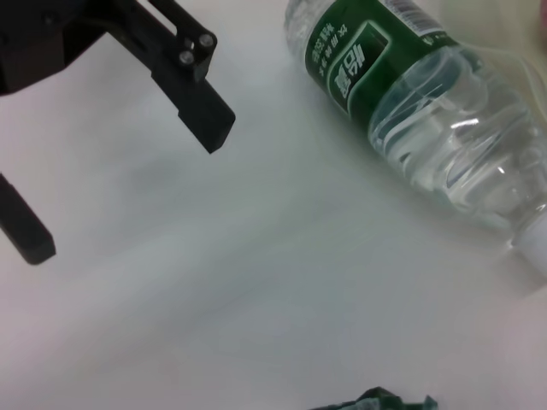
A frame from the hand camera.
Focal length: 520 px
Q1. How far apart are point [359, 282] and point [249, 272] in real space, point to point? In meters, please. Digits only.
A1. 0.054

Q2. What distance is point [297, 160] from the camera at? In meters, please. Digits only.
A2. 0.279

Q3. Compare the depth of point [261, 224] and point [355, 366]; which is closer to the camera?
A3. point [355, 366]

